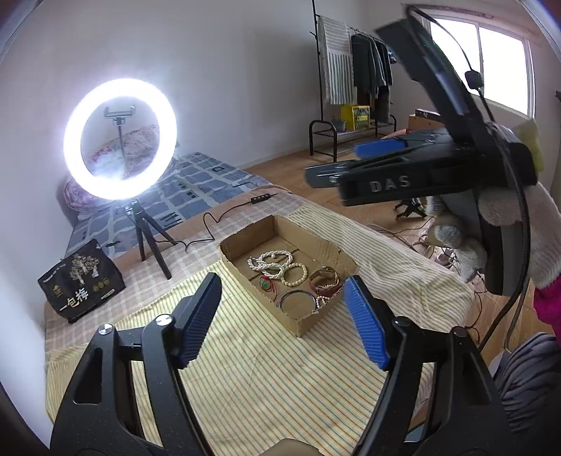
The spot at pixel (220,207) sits 0.724 metres from the camera.
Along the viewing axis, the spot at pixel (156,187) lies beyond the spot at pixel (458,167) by 0.958 metres.
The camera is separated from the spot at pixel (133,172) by 0.382 metres.
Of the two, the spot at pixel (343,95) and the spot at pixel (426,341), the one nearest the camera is the spot at pixel (426,341).
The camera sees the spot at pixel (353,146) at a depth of 2.339 metres.
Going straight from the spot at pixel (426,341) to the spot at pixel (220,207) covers 0.720 metres.
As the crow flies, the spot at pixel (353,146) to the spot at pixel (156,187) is 2.126 metres.
